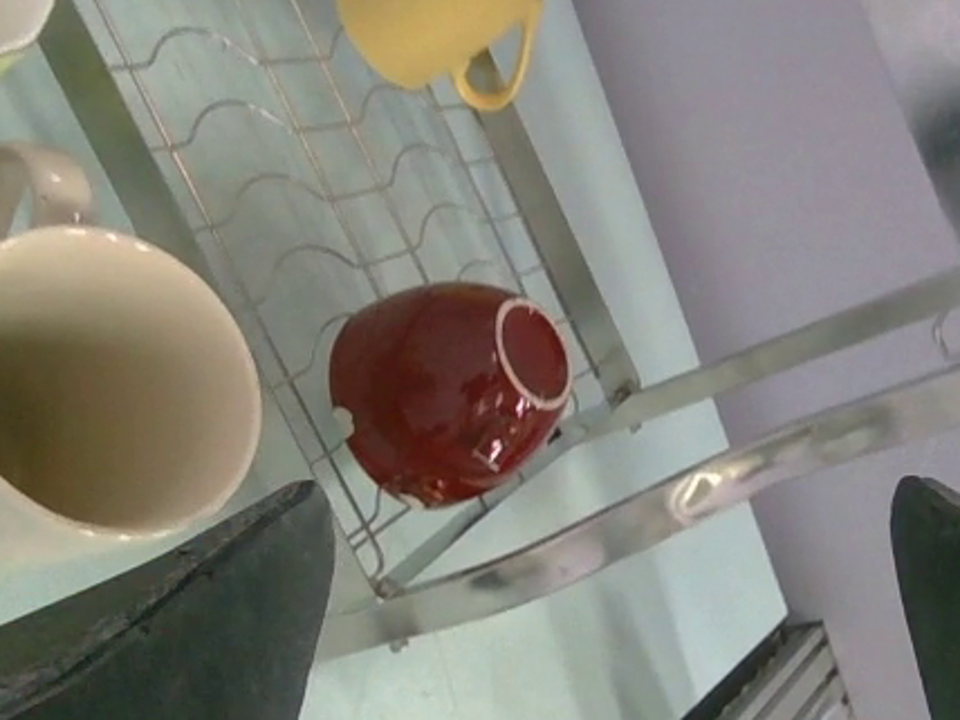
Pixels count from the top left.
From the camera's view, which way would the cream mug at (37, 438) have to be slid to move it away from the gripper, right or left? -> Left.
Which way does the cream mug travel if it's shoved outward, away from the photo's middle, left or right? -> Left.
